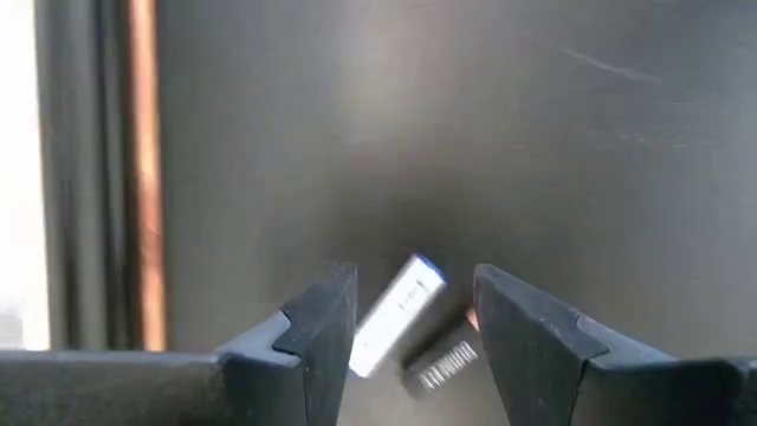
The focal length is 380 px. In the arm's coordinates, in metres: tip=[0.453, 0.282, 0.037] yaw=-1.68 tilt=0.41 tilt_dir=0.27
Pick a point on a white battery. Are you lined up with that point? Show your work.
White battery: pixel (416, 285)
Going straight down, the gripper lands at: (422, 273)
Gap right in the picture: about -0.002 m
Gap up in the picture: about -0.004 m
Picture right, in the arm's axes = (cos(yaw), sin(yaw)) = (cos(-1.68), sin(-1.68)) = (-0.109, -0.994)
Picture up, in the arm's axes = (-sin(yaw), cos(yaw)) = (0.994, -0.109)
Move = gap right * picture right + gap up * picture up = -0.002 * (-0.109, -0.994) + (-0.004) * (0.994, -0.109) = (-0.004, 0.002) m
Target = tip + move = (0.453, 0.282) + (-0.004, 0.002) = (0.449, 0.284) m
Length of the move = sqrt((-0.004)^2 + 0.002^2) = 0.004 m
Lined up (within 0.02 m)? 0.004 < 0.02, so yes
